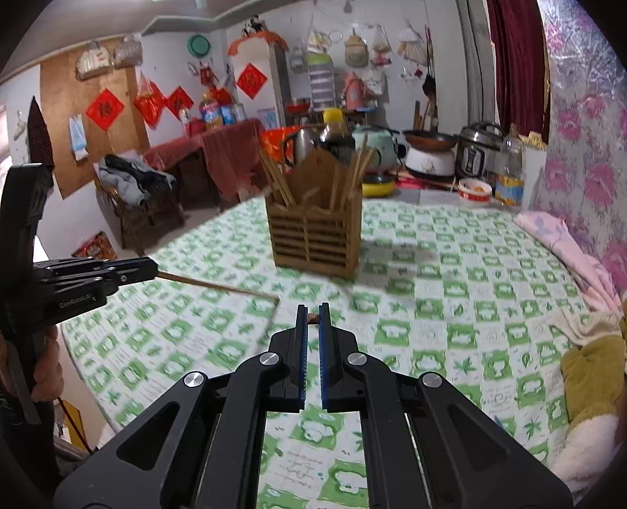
Q: how far apart the spot at x=457, y=367 and the spot at x=199, y=83
Answer in meters.
A: Around 3.39 meters.
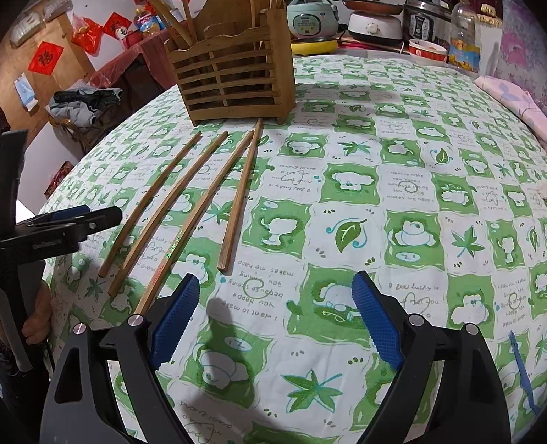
Q: how far apart the spot at x=419, y=241 and the spot at x=168, y=107
Answer in meters.
A: Around 0.48 meters.
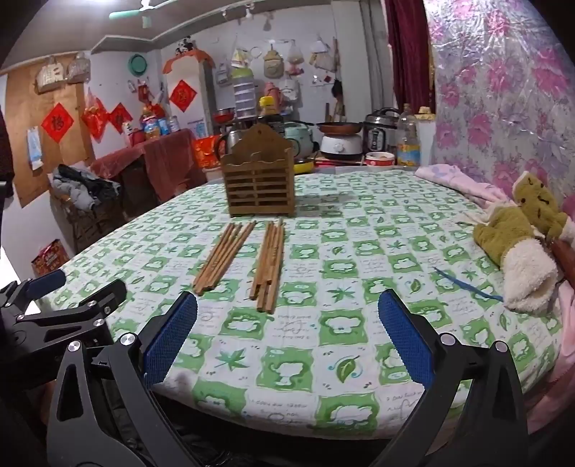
Q: how far apart the spot at x=374, y=306 and the spot at x=360, y=105
Answer in meters.
A: Around 2.48 meters.
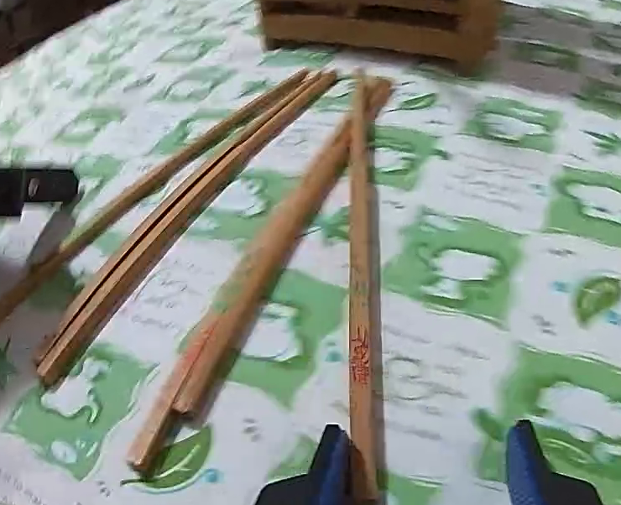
Q: how far apart the spot at x=304, y=459 and the spot at x=315, y=186
Answer in meters.
A: Around 0.11 meters.
